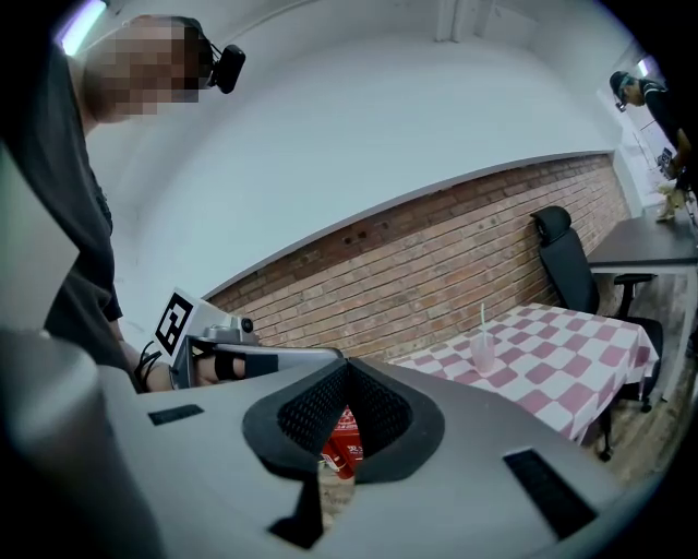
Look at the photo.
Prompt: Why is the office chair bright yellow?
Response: The office chair isn't yellow; it's black.

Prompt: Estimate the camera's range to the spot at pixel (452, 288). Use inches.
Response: approximately 27.6 in

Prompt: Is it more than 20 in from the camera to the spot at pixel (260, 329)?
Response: yes

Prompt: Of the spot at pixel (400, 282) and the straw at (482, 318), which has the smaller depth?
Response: the straw at (482, 318)

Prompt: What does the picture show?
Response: A fisheye view from a gripper shows a room with a brick-and-white wall, a checked table holding a cup with a straw, a black office chair and two people.

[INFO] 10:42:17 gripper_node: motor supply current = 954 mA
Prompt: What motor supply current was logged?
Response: The logged motor supply current was 954 mA.

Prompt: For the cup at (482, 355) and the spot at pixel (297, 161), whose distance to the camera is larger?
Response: the spot at pixel (297, 161)

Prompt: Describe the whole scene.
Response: A grey gripper with black textured fingertips fills the foreground, with a red item with white markings visible between the fingers. Behind it, a table with a pink-and-white checked surface holds a cup with a straw, next to a black office chair and a brick lower wall. A person in dark clothes wearing head-mounted gear stands on the left, and another person in a cap is at a grey desk on the far right.

